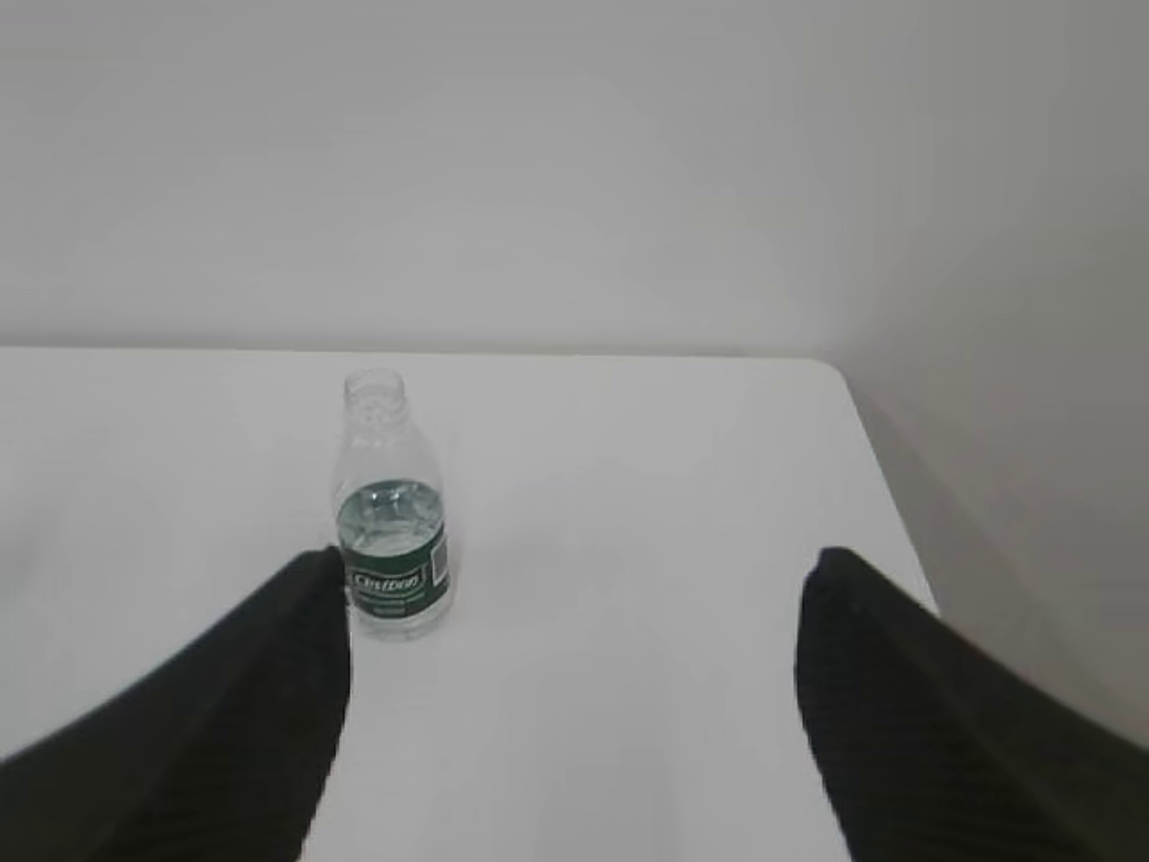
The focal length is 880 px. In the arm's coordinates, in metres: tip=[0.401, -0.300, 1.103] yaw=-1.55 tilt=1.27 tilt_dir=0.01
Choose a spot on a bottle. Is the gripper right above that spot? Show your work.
Bottle: pixel (388, 485)
Going straight down, the gripper lands: below the image
Offset right in the image ≈ -0.078 m
Offset up in the image ≈ 0.232 m
Image right, in the arm's axes = (cos(yaw), sin(yaw)) = (cos(-1.55), sin(-1.55)) = (0.021, -1.000)
Image up, in the arm's axes = (-sin(yaw), cos(yaw)) = (1.000, 0.021)
Move = offset right * image right + offset up * image up = -0.078 * (0.021, -1.000) + 0.232 * (1.000, 0.021) = (0.230, 0.083) m
Target = tip + move = (0.401, -0.300) + (0.230, 0.083) = (0.631, -0.217) m
Distance to move = sqrt(0.230^2 + 0.083^2) = 0.245 m
Lined up (within 0.02 m)? 0.245 >= 0.02, so no
